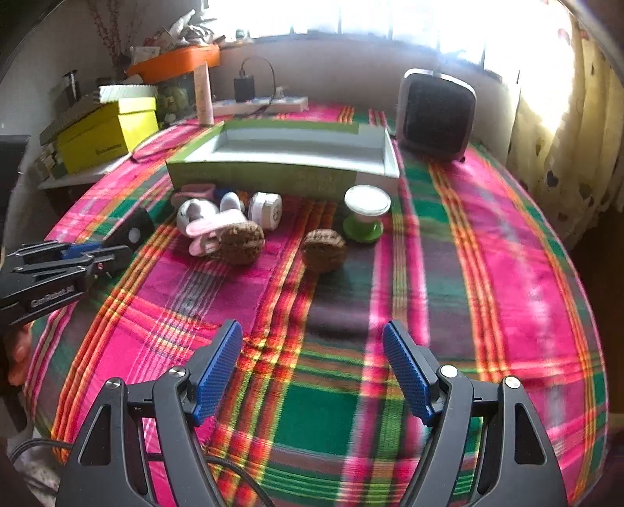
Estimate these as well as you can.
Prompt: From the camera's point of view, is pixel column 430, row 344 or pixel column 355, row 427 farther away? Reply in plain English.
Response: Pixel column 430, row 344 is further away.

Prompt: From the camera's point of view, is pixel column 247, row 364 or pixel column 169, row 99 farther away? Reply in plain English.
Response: Pixel column 169, row 99 is further away.

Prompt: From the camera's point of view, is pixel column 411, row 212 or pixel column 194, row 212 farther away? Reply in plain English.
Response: Pixel column 411, row 212 is further away.

